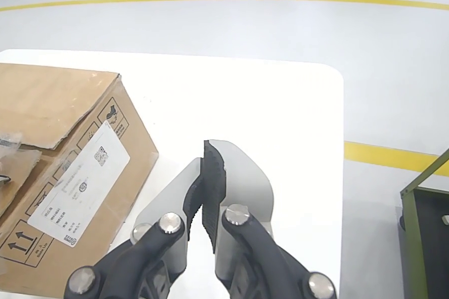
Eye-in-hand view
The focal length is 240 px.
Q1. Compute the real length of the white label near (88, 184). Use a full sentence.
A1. Measured along its longest side, the white label near (88, 184) is about 13 cm.

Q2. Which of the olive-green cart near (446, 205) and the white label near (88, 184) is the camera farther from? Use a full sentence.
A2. Comparing the olive-green cart near (446, 205) with the white label near (88, 184), the object at greater depth is the olive-green cart.

